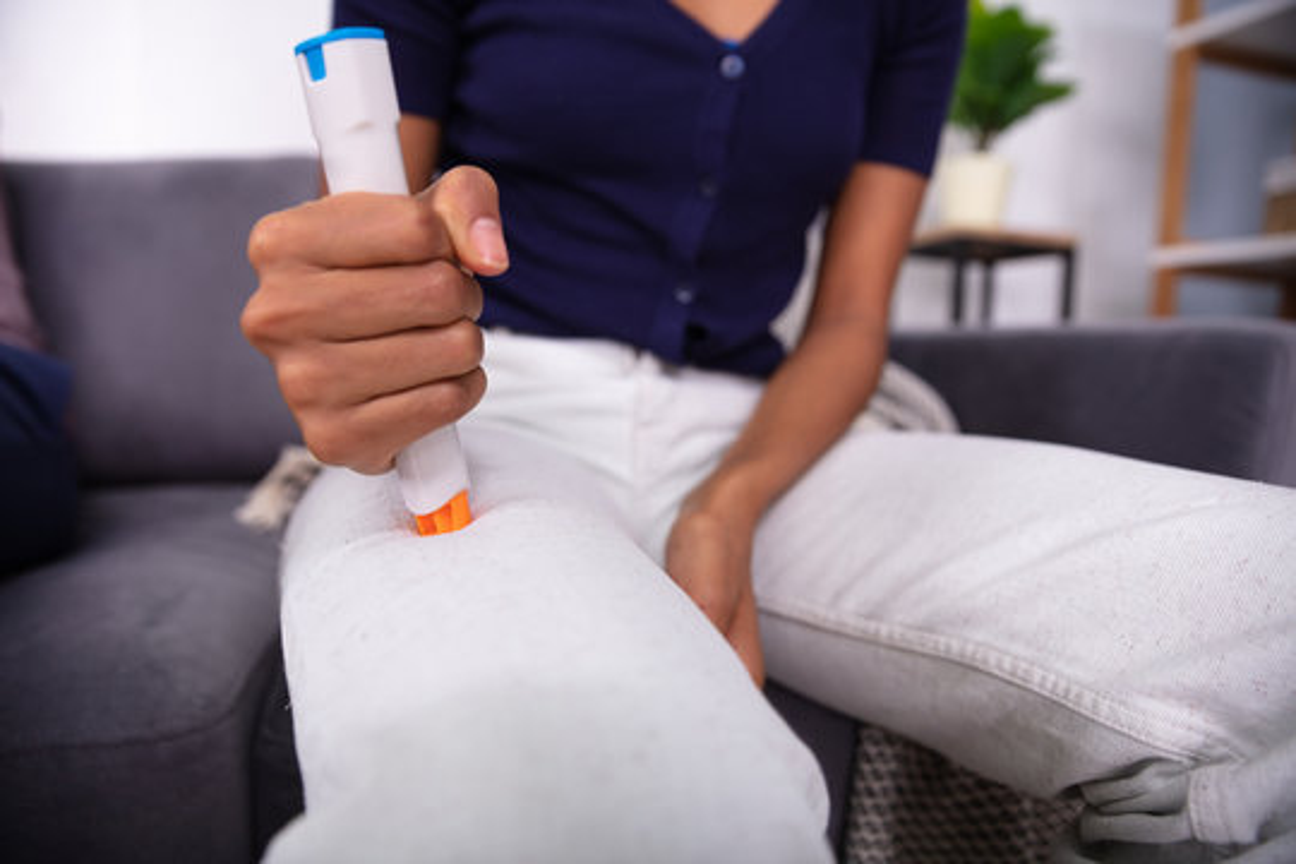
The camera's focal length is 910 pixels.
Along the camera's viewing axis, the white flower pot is 150 cm out.
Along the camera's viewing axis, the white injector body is 30 cm out.
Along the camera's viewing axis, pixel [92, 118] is 127 cm out.
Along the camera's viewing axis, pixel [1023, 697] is 40 cm out.
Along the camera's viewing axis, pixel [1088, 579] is 40 cm out.
